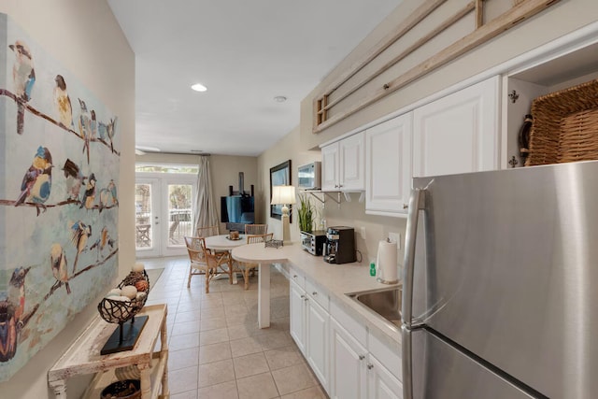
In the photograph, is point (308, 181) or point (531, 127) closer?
point (531, 127)

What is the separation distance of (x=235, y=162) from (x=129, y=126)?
16.0 ft

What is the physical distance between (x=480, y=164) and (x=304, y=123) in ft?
7.01

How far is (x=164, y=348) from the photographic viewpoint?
65.1 inches

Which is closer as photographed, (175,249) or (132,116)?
(132,116)

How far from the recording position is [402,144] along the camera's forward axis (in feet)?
5.09

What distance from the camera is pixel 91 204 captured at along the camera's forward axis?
1309mm

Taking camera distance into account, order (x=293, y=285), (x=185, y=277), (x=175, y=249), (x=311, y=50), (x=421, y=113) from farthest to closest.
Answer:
(x=175, y=249)
(x=185, y=277)
(x=293, y=285)
(x=311, y=50)
(x=421, y=113)

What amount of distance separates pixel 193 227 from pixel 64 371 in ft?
19.2

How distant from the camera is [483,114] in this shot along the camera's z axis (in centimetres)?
109

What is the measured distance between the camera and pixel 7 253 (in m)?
0.77

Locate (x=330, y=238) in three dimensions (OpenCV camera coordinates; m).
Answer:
(0.28, 0.35, 2.34)

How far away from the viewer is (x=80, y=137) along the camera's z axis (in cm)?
121

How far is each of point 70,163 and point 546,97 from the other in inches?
74.1

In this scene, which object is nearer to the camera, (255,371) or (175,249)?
(255,371)

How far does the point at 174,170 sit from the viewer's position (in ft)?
21.8

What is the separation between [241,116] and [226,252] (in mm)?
2288

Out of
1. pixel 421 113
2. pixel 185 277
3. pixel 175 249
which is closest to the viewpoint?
pixel 421 113

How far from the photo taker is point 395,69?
163cm

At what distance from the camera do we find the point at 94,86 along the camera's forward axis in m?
1.44

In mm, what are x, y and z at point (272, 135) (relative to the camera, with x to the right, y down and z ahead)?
(-481, -1149, 4766)

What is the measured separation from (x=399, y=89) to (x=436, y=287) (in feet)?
4.04

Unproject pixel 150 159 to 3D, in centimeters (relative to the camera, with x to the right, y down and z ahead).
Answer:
(-354, -96, 629)
